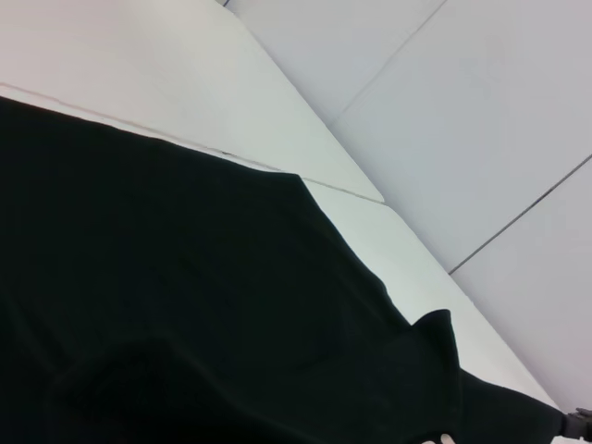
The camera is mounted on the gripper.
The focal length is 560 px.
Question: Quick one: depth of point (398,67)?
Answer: 41.8 inches

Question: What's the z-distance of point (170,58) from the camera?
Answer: 28.9 inches

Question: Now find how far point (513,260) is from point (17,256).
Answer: 32.5 inches

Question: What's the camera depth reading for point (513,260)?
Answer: 37.3 inches

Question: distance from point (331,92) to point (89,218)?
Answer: 32.7 inches

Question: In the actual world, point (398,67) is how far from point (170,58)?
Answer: 19.4 inches

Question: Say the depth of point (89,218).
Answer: 14.8 inches

